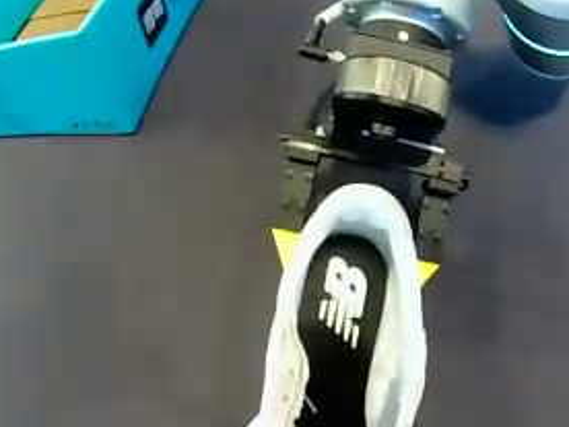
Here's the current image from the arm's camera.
Which lies at a shorter distance from the camera: the point at [93, 368] or the point at [240, 40]?
Answer: It's the point at [93, 368].
Which lies at a shorter distance from the camera: the point at [485, 79] or the point at [341, 351]?
Answer: It's the point at [341, 351].
Which lies at a shorter distance from the camera: the point at [155, 64] or the black insole at pixel [343, 324]?
Answer: It's the black insole at pixel [343, 324].
Which lies at a shorter distance from the camera: the point at [262, 143] or the point at [116, 27]?
Answer: It's the point at [116, 27].
dist the point at [262, 143] to the black insole at pixel [343, 324]?
Answer: It comes to 19.2 cm.
